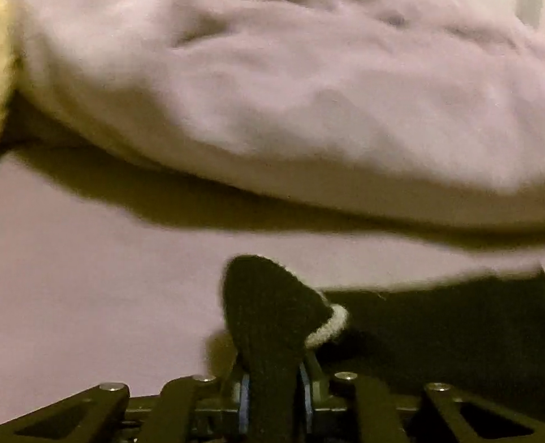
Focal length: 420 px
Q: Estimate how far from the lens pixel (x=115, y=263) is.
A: 247 mm
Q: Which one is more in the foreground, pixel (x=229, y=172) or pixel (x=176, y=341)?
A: pixel (x=176, y=341)
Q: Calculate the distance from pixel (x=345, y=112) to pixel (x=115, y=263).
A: 169 mm
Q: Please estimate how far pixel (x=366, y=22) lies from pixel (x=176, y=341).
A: 317 mm
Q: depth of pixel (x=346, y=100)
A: 256 mm
